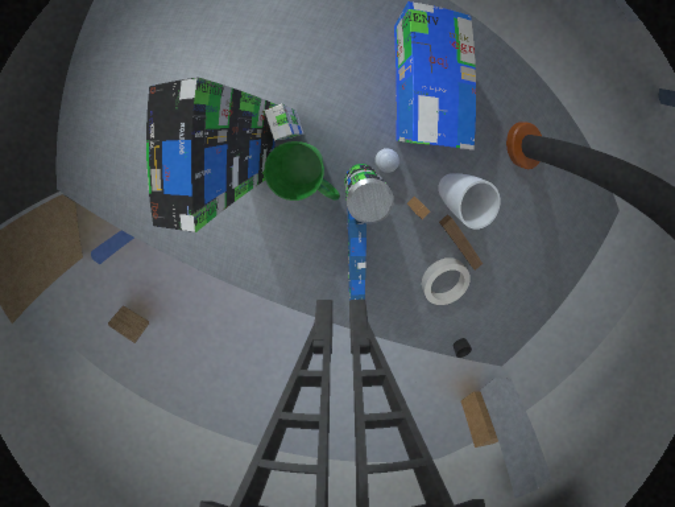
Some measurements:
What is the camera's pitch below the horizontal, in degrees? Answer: 61
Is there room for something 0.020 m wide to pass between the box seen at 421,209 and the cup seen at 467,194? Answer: yes
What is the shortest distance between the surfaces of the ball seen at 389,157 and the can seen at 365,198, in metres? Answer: 0.006
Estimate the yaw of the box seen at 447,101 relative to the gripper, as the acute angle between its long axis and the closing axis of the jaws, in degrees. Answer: 90
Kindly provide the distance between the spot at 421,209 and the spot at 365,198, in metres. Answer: 0.129
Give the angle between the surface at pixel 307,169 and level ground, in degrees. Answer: 0
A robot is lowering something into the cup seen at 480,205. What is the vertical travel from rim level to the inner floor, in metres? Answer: 0.097
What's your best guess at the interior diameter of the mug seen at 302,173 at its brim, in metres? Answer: 0.076
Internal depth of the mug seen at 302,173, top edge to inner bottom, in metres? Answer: 0.074
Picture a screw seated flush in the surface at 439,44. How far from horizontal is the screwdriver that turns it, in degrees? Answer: 90
